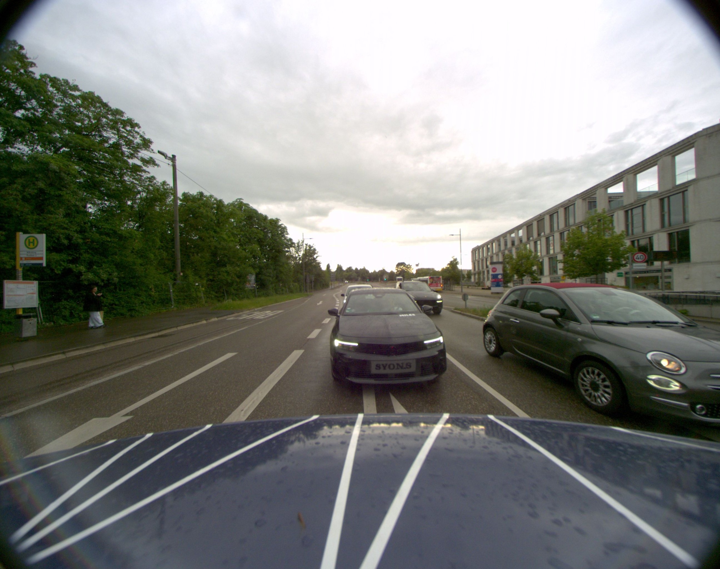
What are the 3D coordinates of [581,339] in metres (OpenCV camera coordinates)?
(2.77, 0.66, 3.18)

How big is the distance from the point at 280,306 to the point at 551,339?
2095cm

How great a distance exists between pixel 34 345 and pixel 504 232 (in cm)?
7852

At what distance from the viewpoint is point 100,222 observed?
12.2 m

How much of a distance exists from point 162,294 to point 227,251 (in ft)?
32.7

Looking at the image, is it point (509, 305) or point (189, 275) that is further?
point (189, 275)

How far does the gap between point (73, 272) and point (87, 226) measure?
254 cm

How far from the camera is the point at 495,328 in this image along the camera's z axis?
16.5ft

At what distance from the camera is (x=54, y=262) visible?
373 inches

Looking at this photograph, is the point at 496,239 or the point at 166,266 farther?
the point at 496,239

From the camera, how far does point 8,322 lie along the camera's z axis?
31.0ft

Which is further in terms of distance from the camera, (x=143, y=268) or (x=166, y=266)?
(x=166, y=266)

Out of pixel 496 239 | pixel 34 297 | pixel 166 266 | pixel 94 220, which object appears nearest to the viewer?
pixel 34 297

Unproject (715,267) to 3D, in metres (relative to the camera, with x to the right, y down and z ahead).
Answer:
(32.43, -1.80, 23.16)

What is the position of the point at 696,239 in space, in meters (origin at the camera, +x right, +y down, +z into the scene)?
(32.05, -4.55, 24.16)

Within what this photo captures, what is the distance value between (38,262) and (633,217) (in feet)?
165

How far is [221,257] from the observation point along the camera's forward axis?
2970 cm

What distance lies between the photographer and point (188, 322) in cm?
1219

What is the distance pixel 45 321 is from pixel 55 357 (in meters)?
7.07

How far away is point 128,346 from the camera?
836cm

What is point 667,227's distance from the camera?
89.0 ft

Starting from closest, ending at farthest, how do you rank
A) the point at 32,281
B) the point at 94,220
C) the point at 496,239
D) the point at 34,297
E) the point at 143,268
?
the point at 34,297 → the point at 32,281 → the point at 94,220 → the point at 143,268 → the point at 496,239

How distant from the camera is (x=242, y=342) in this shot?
316 inches
